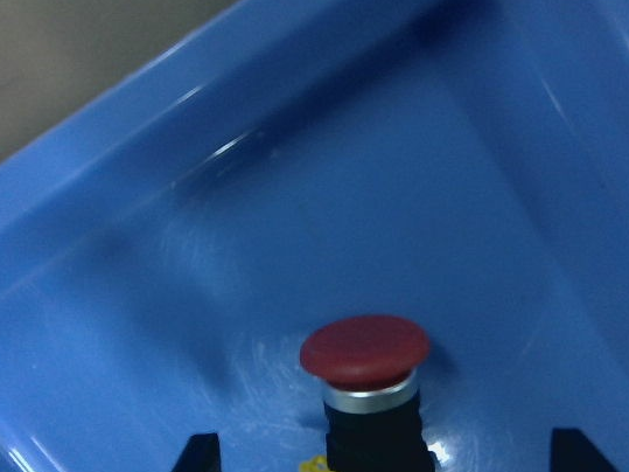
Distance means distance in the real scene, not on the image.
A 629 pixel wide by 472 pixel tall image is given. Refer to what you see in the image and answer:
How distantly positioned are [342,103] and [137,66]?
61mm

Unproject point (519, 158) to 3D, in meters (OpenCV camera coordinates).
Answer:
(0.063, -0.024, 0.163)

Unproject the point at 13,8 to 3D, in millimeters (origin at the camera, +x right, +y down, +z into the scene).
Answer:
(-86, -65, 159)

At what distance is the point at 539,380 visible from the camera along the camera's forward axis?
0.173 metres

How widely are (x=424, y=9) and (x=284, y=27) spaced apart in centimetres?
4.2

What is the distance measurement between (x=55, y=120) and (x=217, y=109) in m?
0.048

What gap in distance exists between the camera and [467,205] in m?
0.165

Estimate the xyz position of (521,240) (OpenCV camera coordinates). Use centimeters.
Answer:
(6.5, 0.1, 16.7)

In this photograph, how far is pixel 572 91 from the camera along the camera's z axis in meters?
0.159

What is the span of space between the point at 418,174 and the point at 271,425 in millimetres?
92

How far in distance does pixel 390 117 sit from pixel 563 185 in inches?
2.26

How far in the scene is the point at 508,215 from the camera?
0.166m

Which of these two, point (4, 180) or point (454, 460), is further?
point (454, 460)

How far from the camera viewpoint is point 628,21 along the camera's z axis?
0.140m

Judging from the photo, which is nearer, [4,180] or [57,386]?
[4,180]

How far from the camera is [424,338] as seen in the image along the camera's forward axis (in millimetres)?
158

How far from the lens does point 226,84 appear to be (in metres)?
0.157

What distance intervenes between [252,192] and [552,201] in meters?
0.092

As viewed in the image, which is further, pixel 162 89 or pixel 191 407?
pixel 191 407

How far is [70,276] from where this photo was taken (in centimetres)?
16.6

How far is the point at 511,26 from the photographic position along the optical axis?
0.515 feet
